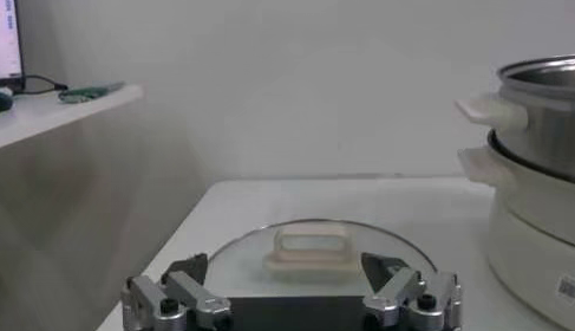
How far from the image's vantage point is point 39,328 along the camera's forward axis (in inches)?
41.41

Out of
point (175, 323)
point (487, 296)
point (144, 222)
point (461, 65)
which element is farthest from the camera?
point (144, 222)

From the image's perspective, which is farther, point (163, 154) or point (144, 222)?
point (144, 222)

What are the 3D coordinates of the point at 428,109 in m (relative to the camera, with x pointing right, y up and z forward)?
(0.245, 0.098, 0.694)

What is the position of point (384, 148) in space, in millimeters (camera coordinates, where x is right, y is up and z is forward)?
(178, 32, 729)

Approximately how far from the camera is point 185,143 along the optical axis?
78.6 centimetres

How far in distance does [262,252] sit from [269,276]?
2.11 inches

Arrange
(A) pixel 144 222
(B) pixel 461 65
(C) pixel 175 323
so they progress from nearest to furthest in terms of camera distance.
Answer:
(C) pixel 175 323 → (B) pixel 461 65 → (A) pixel 144 222

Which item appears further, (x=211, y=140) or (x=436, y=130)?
(x=211, y=140)

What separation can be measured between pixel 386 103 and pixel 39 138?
74.5 centimetres

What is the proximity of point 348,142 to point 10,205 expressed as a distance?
2.727ft

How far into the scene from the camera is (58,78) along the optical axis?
0.777 metres

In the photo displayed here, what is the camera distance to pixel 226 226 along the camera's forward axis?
0.602m

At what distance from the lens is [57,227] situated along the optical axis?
91.2 cm

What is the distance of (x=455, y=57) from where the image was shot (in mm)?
659

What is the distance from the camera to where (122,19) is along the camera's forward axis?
71.8cm

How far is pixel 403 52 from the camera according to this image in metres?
0.667

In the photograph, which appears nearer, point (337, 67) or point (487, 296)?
point (487, 296)

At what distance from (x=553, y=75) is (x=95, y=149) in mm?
814

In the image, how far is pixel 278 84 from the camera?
0.718 meters

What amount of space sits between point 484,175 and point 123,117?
67.3cm

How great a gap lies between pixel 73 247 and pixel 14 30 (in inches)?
20.16

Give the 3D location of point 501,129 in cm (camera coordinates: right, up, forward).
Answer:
(19.5, 3.3, 36.5)
